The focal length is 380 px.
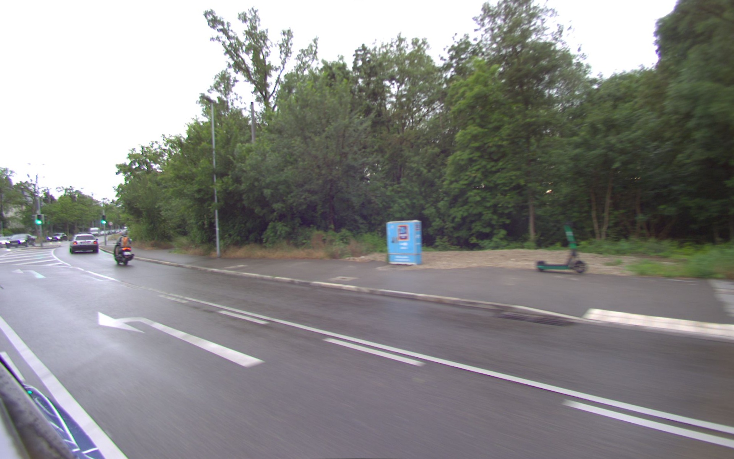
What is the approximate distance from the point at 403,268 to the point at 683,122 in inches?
486

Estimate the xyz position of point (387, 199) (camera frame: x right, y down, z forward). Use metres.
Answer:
(1.47, -1.56, 21.37)

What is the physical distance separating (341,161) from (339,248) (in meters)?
4.84

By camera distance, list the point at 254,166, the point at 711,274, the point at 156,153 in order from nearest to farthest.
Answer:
the point at 711,274, the point at 254,166, the point at 156,153

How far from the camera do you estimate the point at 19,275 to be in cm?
1509

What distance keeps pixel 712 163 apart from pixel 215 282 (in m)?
17.8

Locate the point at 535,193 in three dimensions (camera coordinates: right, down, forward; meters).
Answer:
(7.75, -1.51, 17.03)

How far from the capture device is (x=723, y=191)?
15.1 metres

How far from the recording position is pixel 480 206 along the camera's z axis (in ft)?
60.6

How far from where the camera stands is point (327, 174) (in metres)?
17.0

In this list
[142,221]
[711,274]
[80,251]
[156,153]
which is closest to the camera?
[711,274]

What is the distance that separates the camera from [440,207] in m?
20.2

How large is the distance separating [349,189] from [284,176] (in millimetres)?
3726

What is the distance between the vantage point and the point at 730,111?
10835 millimetres

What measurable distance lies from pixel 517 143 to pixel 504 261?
800cm

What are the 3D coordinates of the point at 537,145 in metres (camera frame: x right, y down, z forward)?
(7.82, -3.58, 16.90)

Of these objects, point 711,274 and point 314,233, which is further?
point 314,233

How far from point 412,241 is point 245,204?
11414mm

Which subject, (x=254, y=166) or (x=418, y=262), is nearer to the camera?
(x=418, y=262)

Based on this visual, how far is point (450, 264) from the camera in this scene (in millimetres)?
12871

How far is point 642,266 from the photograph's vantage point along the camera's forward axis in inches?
384

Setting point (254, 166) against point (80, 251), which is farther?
point (80, 251)

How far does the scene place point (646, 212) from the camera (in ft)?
55.7
